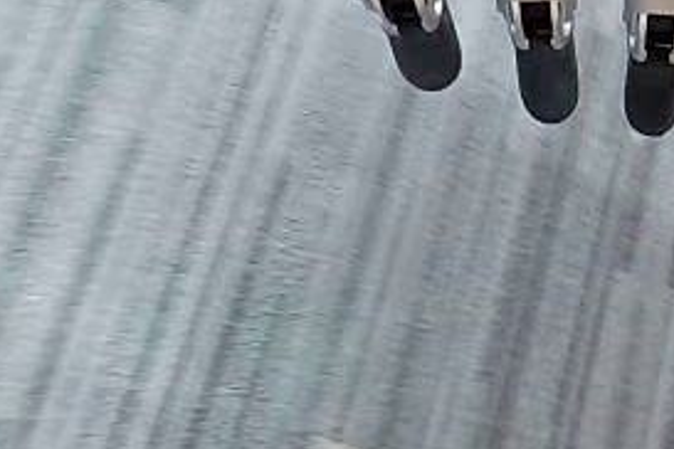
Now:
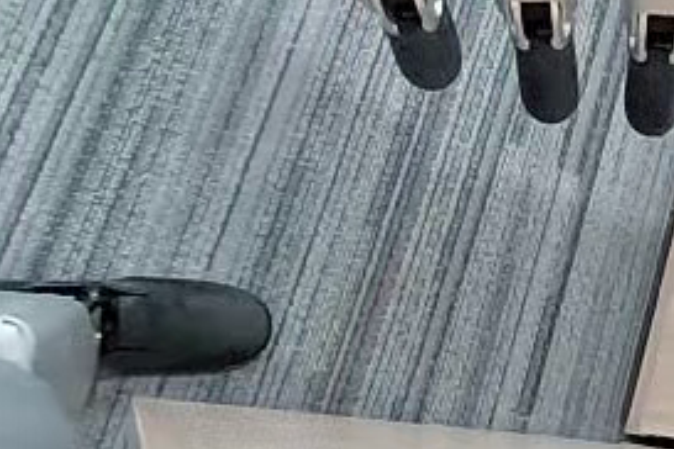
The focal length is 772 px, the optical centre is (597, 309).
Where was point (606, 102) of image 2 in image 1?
out of view
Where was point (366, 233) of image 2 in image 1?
[482, 387]
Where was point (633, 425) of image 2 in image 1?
out of view
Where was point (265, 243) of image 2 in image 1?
[386, 411]
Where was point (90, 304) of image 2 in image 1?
out of view
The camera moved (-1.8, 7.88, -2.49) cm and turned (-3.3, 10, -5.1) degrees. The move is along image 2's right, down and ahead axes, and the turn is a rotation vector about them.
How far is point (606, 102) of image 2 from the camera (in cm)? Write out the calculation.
Same point in image 1: out of view, so can't triangulate
Depth by eye ≈ 77.8 cm
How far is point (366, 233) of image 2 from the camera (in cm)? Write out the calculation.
Same point in image 1: (482, 387)
Lens distortion: small
With the camera's turn undone = (482, 387) rotated by (3.3, -10, 5.1) degrees = (335, 328)
Disparity in y = 328 - 233 = 95 px
Pixels from centre = 328 - 309 = 19 px
Depth = (focal length × move down - pixels from centre × move ahead) / disparity = (772 × 7.88 - 19 × (-2.49)) / 95 = (6083.36 - (-47.31)) / 95 = 6130.67 / 95 = 64.5 cm
